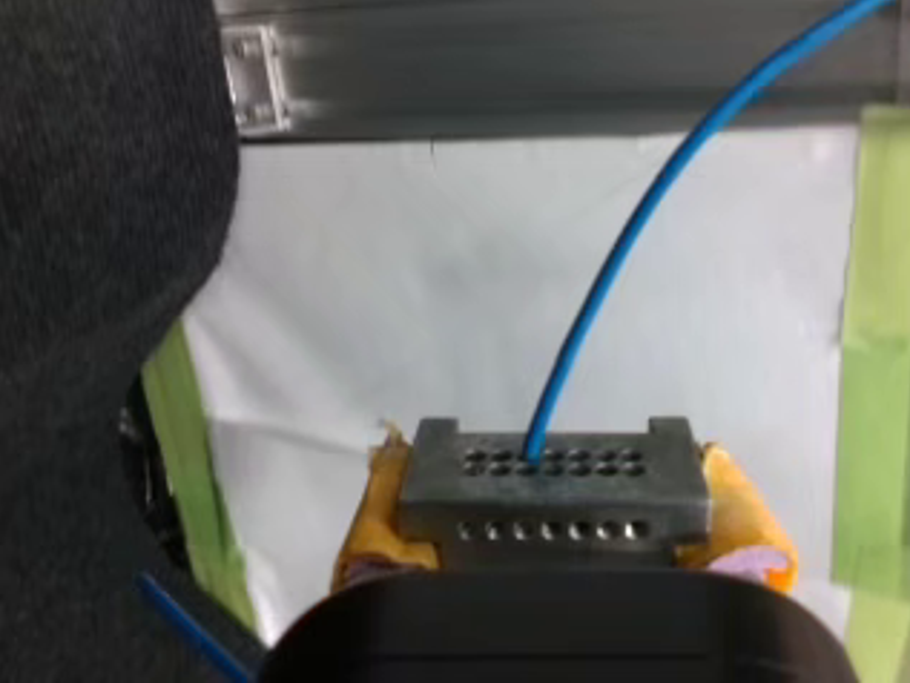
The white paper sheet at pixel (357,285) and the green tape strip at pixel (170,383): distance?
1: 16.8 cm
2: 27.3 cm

1: 16.8 cm

